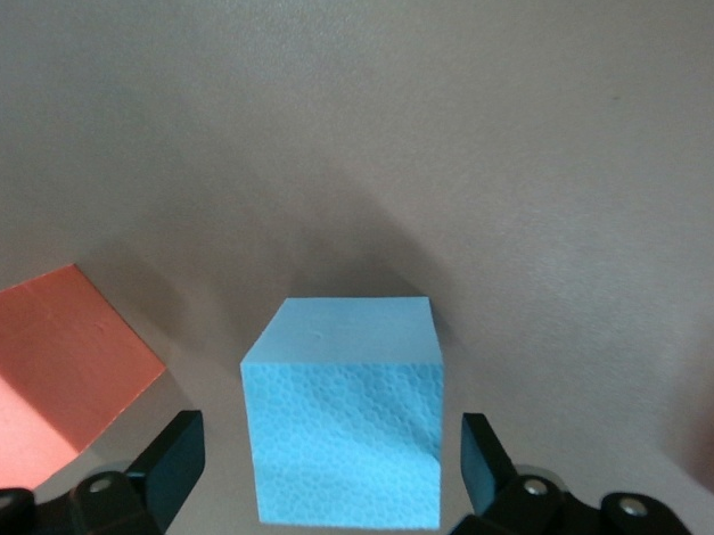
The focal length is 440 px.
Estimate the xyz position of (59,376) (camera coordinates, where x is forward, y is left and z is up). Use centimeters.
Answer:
(15.8, 10.7, -3.9)

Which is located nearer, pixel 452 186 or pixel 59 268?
pixel 452 186

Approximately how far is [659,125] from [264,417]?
17.1 cm

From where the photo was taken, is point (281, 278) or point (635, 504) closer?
point (635, 504)

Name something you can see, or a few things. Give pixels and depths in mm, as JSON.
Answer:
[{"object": "blue block", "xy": [345, 409], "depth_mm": 131}]

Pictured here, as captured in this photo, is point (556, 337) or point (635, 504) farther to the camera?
point (556, 337)

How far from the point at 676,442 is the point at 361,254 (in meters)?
0.162

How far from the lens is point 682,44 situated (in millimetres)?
151

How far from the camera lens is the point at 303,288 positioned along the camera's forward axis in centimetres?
18.8

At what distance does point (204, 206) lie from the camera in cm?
18.2

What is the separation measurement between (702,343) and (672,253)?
0.042 meters

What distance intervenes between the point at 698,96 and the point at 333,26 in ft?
0.435

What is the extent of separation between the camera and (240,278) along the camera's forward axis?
0.189m

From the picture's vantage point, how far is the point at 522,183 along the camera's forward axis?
0.168m

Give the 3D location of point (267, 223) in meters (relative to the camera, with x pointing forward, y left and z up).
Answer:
(0.182, 0.037, 0.018)

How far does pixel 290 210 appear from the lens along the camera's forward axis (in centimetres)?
17.9

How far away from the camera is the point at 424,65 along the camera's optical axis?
0.527 feet

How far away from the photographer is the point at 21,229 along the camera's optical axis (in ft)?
0.632
